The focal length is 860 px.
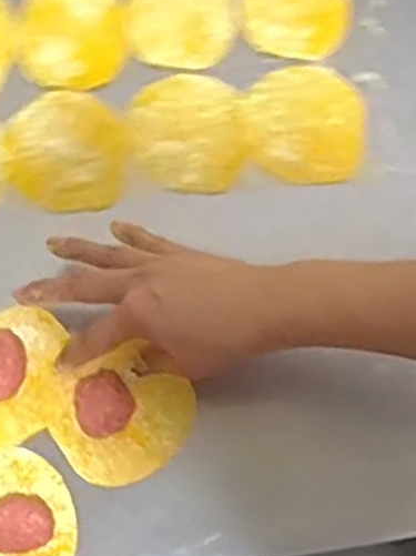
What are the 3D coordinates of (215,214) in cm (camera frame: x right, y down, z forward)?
(0.5, -4.0, 55.8)

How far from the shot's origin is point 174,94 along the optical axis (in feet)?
1.918

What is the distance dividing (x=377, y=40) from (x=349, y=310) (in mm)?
249

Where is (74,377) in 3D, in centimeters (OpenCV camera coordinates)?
(-8.1, 6.1, 52.2)

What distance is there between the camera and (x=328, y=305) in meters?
0.418

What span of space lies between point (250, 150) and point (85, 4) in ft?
0.496

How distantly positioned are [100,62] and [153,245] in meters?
0.150

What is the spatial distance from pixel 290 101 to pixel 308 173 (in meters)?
0.050

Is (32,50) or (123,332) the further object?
(32,50)

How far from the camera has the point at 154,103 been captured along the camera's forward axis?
22.98 inches

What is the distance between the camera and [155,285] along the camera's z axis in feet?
1.528

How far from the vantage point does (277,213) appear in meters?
0.562

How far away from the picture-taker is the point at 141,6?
1.974 ft

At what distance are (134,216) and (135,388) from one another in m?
0.112

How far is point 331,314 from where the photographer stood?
419mm

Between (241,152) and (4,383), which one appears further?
(241,152)

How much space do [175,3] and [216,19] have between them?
0.100 ft

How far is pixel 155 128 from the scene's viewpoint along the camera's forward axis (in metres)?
0.576

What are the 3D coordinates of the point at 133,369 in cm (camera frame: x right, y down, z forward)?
(-4.4, 5.4, 51.1)

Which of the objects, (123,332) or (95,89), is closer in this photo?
(123,332)

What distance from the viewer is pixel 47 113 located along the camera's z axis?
0.574 meters
